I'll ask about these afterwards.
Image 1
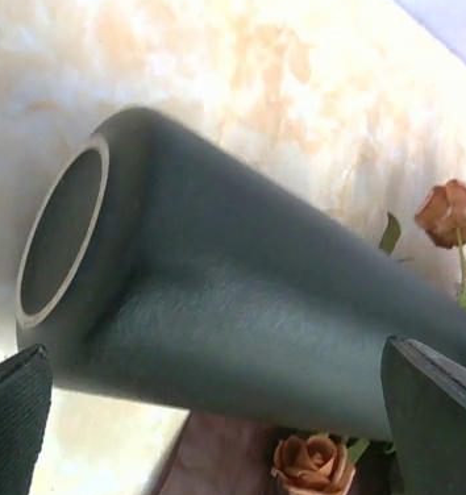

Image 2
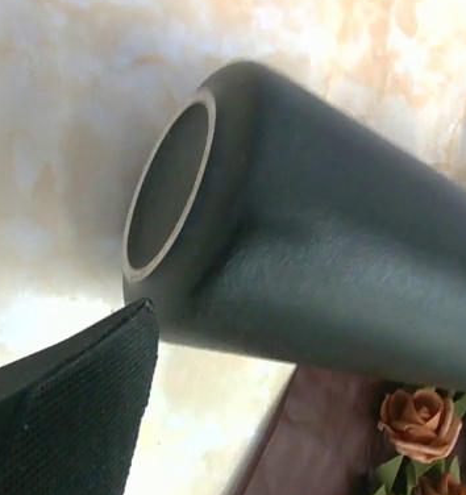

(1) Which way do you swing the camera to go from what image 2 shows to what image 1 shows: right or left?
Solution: right
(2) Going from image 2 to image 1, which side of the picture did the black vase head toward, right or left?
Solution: left
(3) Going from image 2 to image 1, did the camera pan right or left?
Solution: right
